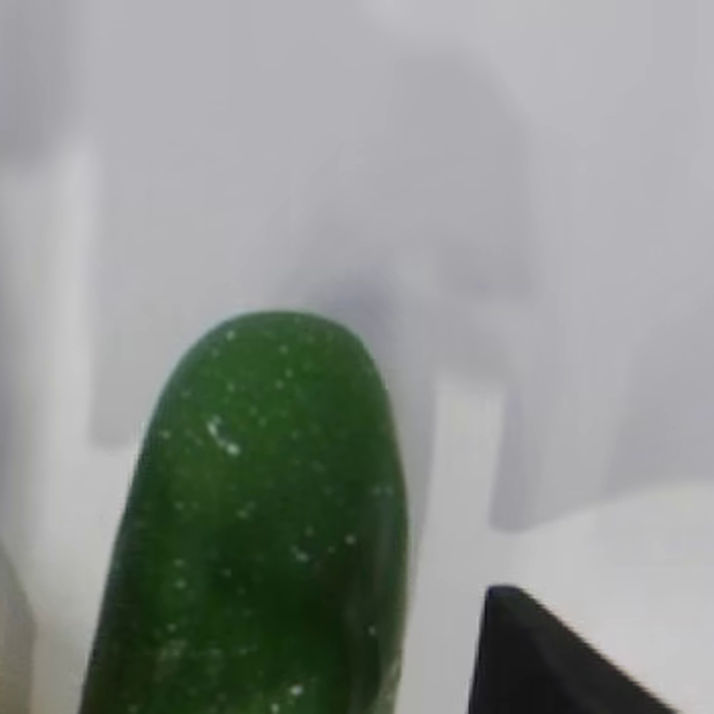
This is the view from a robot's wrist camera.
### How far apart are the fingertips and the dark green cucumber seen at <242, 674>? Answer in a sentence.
That's about 0.3cm.

